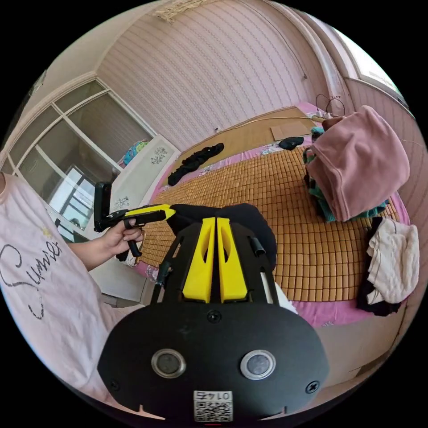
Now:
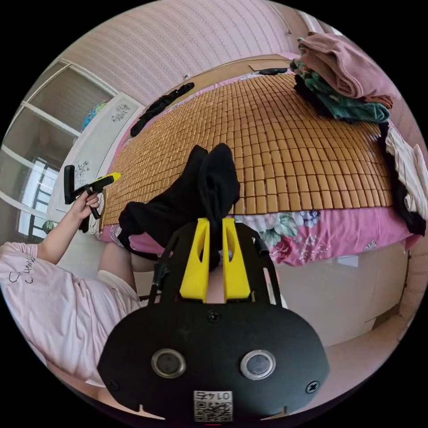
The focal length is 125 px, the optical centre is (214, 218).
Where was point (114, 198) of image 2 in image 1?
[152, 242]
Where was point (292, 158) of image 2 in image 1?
[284, 261]
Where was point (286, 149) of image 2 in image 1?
[282, 253]
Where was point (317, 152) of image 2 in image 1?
[303, 258]
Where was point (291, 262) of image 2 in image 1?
hidden
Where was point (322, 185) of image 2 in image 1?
[297, 284]
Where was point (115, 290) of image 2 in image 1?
hidden
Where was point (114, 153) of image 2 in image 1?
[152, 194]
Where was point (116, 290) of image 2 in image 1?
hidden
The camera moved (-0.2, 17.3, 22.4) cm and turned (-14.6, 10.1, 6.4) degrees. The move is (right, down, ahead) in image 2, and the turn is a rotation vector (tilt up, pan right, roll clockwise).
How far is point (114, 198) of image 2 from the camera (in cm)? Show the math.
Match in image 1: (152, 242)
Lens distortion: too large to triangulate
Depth by eye ~ 68.8 cm
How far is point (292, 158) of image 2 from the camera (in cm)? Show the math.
Match in image 1: (284, 261)
Lens distortion: too large to triangulate
Depth by eye ~ 25.5 cm
